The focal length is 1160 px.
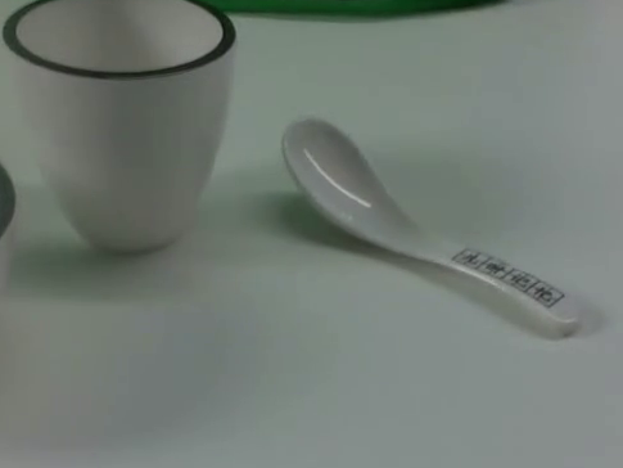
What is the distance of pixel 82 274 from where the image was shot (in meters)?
0.414

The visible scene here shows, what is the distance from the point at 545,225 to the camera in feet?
1.492

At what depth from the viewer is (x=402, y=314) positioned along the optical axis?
0.400 m

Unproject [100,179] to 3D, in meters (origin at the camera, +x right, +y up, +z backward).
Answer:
(-0.070, 0.018, -0.391)

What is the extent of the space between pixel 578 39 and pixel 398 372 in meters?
0.299

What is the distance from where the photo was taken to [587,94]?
0.557 metres

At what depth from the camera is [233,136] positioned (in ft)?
1.663

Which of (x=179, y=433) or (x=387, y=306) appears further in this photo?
(x=387, y=306)

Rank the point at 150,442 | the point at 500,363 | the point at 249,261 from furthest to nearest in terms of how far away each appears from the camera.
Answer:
the point at 249,261, the point at 500,363, the point at 150,442

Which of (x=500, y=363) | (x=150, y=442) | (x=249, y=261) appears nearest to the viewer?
(x=150, y=442)

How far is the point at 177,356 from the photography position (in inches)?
14.76

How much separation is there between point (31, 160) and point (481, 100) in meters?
0.206

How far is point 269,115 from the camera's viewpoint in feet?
1.724

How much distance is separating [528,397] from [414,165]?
152 mm

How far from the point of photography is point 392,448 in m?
0.342

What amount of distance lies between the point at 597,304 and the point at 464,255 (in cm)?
5.0

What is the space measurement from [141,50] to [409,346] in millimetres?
142

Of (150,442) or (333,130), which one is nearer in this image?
(150,442)

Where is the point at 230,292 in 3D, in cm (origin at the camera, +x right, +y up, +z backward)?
(-2.8, -2.1, -40.8)

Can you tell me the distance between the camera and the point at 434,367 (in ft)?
1.236

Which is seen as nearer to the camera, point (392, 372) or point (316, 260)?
point (392, 372)

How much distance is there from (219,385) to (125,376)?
3.0 centimetres

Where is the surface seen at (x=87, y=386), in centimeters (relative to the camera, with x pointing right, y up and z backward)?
(-7.0, -4.7, -36.0)
